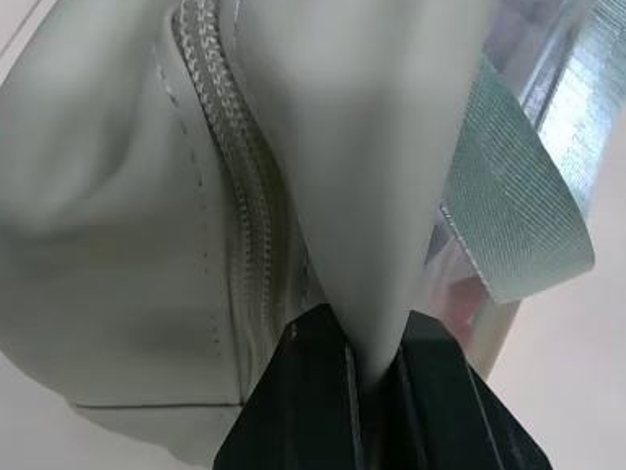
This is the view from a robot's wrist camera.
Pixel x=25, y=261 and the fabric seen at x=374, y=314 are 2.2in apart.
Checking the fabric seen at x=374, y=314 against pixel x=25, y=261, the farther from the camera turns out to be pixel x=25, y=261.
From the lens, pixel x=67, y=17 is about 3.8in away.
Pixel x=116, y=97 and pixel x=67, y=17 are 0.6in apart.
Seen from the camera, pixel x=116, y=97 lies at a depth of 3.6in.
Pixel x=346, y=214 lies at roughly 2.9in from the camera.
